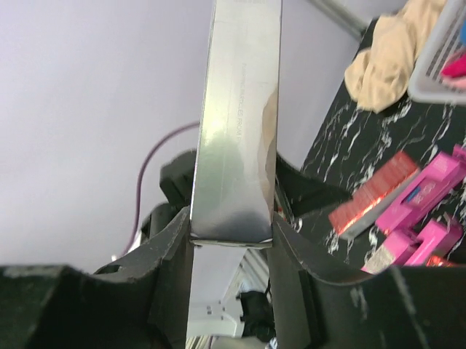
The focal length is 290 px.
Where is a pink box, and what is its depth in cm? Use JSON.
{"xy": [445, 171], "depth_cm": 44.1}
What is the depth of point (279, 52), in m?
0.144
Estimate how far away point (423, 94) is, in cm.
43.8
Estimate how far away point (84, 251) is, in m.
0.775
